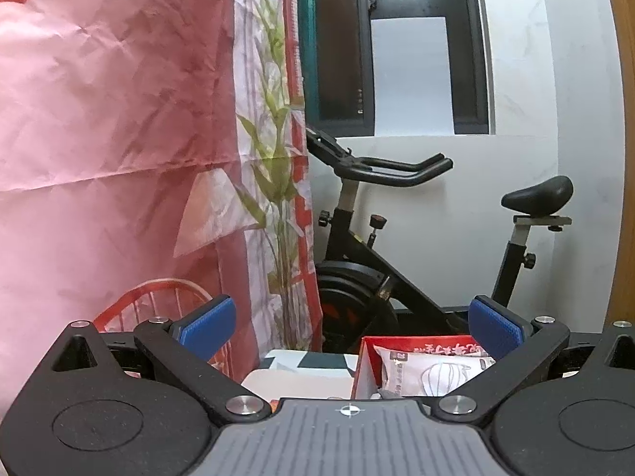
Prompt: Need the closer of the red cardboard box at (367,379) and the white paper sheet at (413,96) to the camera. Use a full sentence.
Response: For the red cardboard box at (367,379) versus the white paper sheet at (413,96), closer to the camera is the red cardboard box.

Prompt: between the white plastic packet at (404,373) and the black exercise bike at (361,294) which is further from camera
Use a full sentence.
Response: Depth comparison of the white plastic packet at (404,373) and the black exercise bike at (361,294): the farther is the black exercise bike.

